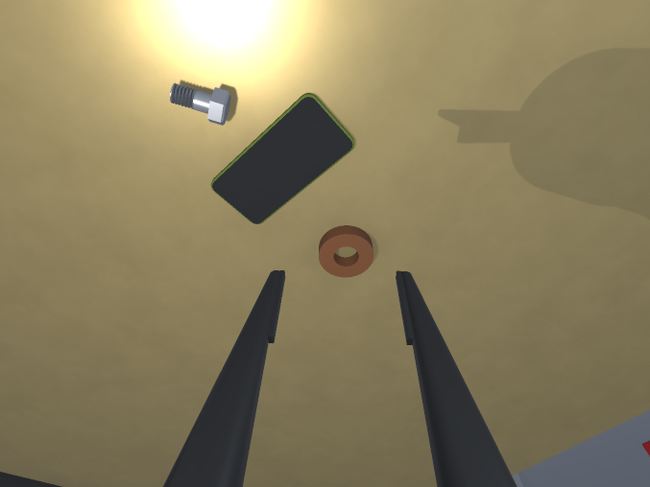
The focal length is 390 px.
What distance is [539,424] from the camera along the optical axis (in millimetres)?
769

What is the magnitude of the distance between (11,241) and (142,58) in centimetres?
31.6

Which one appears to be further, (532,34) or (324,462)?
(324,462)

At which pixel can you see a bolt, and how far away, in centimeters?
[203, 102], 37.8 centimeters

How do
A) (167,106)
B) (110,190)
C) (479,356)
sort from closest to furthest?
(167,106)
(110,190)
(479,356)

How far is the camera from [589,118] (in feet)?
1.352

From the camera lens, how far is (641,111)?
40.8 cm

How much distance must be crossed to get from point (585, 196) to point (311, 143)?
0.332m

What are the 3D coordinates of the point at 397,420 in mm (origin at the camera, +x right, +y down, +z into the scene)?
(138, 340, 761)

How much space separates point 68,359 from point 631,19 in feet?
2.817

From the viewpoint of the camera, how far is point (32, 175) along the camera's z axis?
0.453 meters

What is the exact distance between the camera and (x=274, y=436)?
797mm

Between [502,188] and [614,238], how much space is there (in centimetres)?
17.8

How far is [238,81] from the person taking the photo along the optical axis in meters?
0.391

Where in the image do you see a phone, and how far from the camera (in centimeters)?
(283,159), 43.2 centimeters

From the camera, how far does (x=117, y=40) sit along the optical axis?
36.9 centimetres

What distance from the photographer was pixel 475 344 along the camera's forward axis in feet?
2.062

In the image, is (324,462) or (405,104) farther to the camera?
(324,462)

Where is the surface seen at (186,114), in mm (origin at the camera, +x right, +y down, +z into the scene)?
(-145, -136, 410)
